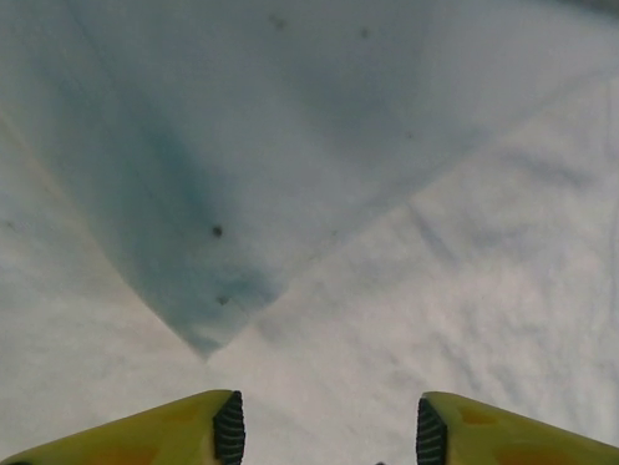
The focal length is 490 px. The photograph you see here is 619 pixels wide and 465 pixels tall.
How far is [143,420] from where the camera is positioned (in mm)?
76

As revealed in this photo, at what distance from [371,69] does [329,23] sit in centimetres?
1.5

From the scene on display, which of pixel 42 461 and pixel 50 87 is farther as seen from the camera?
pixel 50 87

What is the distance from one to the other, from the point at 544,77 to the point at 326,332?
0.316 feet

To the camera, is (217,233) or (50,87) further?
(217,233)

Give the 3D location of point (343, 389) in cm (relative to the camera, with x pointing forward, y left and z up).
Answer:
(14.5, -1.0, -4.7)

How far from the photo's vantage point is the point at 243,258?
0.121 meters

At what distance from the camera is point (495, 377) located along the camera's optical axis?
0.552ft

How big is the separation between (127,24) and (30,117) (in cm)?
2.7

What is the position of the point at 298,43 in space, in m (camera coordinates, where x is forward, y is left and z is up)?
(0.110, 0.003, 0.043)

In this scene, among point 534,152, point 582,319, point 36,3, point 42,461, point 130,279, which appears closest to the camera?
point 42,461

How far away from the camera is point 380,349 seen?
146 mm

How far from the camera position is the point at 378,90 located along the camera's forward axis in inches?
4.75

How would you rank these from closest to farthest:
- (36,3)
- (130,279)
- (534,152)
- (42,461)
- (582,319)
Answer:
(42,461) < (36,3) < (130,279) < (534,152) < (582,319)

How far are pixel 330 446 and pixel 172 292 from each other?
0.241ft

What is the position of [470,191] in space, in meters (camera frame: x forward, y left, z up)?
(0.140, -0.047, 0.012)

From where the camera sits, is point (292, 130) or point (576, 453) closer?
point (576, 453)

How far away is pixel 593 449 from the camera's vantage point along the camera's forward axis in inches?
2.58

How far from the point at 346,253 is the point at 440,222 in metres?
0.030

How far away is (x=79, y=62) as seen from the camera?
96mm

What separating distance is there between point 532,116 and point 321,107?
6.7 cm

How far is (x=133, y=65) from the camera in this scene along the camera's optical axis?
0.328 ft

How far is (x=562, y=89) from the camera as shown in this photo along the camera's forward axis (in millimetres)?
141
